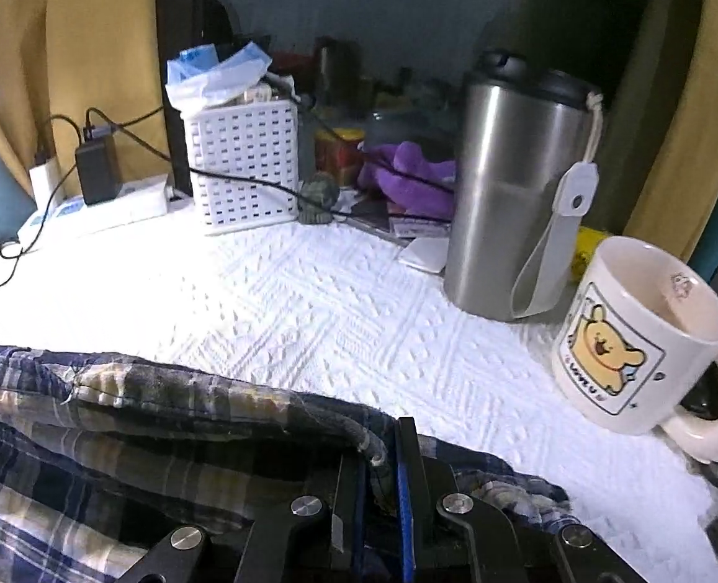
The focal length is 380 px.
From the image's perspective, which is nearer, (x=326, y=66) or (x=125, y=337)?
(x=125, y=337)

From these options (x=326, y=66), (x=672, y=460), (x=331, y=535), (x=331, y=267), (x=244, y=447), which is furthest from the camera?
(x=326, y=66)

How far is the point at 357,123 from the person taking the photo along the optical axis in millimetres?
407

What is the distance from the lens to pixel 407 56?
0.389 meters

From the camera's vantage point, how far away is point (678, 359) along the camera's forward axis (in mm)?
140

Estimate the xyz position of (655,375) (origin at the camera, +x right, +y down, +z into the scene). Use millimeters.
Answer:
(149, 38, 148)

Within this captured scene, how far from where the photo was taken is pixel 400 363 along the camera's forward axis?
216 millimetres

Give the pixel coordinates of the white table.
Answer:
[321,306]

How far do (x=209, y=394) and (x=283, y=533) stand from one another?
0.144 feet

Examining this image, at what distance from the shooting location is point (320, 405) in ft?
0.318

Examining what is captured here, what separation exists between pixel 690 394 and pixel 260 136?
0.363 meters

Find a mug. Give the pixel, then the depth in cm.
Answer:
(637,337), 14.9 cm

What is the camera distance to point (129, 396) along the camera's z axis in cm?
8.9

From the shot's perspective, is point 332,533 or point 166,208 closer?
point 332,533

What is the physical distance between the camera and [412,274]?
28.5 centimetres

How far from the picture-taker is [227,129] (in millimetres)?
273

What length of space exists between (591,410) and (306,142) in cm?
30.8

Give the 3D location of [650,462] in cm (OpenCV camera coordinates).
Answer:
(16.8, 9.4, 15.7)

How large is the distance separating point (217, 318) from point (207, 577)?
7.83 inches
